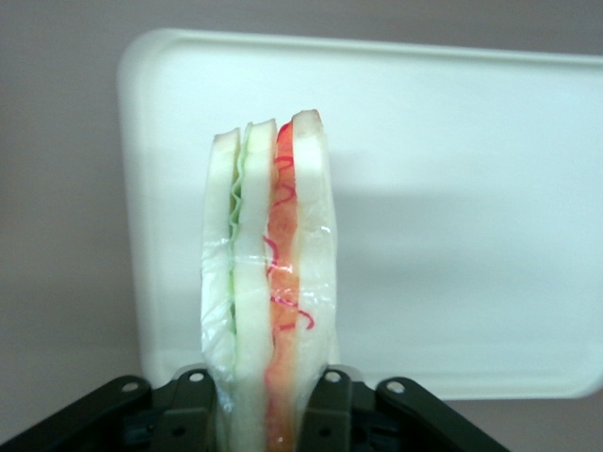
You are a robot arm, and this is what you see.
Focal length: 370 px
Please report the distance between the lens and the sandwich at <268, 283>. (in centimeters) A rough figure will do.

About 11cm

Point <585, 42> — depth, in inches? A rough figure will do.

About 10in

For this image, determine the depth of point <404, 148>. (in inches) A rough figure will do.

About 10in

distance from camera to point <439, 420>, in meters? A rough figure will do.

About 0.10m

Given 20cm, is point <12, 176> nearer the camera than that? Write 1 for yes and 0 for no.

0

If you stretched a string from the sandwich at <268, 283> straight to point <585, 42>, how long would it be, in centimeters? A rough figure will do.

About 28cm

